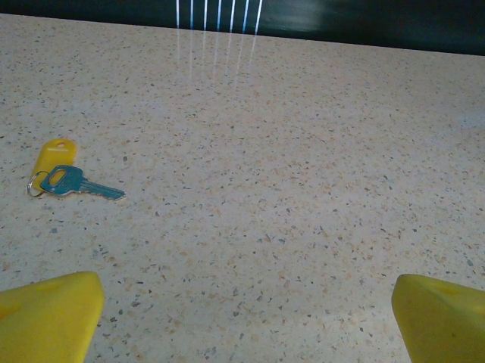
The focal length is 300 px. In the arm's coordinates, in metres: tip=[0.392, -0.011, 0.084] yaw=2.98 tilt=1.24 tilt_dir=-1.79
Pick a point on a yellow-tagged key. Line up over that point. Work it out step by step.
Yellow-tagged key: pixel (57, 170)
Going straight down, the gripper lands at: (223, 351)
Offset right in the picture ≈ -0.122 m
Offset up in the picture ≈ 0.104 m
Picture right, in the arm's axes = (cos(yaw), sin(yaw)) = (cos(2.98), sin(2.98)) = (-0.987, 0.161)
Picture up, in the arm's axes = (-sin(yaw), cos(yaw)) = (-0.161, -0.987)
Move = offset right × picture right + offset up × picture up = -0.122 × (-0.987, 0.161) + 0.104 × (-0.161, -0.987) = (0.104, -0.122) m
Goal = tip + move = (0.392, -0.011) + (0.104, -0.122) = (0.496, -0.133) m
Distance to move = √(0.104² + (-0.122)²) = 0.160 m
Lined up before moving (within 0.02 m)? 0.160 ≥ 0.02, so no
